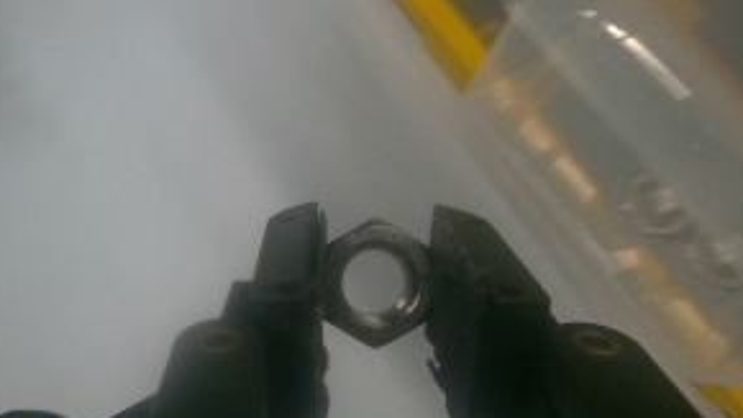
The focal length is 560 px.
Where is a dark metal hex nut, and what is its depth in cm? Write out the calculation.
Pixel: (383, 326)
Endpoints: (375, 219), (375, 344)
Apparent size = 344 - 219 = 125 px
Actual size ~ 2.1 cm
Depth = focal length * actual size / apparent size = 560 * 2.1 / 125 = 9.4 cm
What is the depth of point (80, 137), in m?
0.302
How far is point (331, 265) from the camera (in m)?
0.093
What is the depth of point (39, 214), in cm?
29.0
